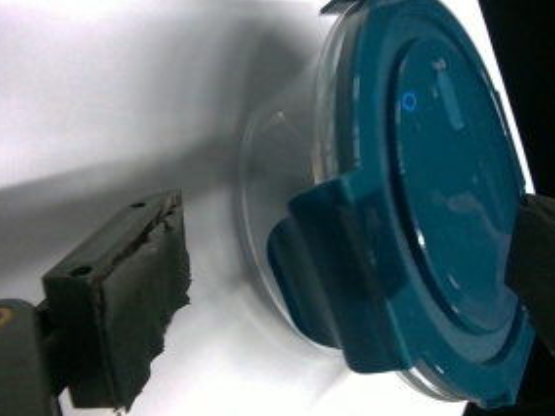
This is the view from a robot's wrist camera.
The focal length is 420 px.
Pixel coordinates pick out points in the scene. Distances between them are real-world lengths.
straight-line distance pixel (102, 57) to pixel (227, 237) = 0.071 metres
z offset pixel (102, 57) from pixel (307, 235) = 0.049 metres
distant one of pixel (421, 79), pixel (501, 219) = pixel (501, 219)
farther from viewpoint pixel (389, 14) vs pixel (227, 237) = pixel (227, 237)
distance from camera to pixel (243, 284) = 0.157 metres
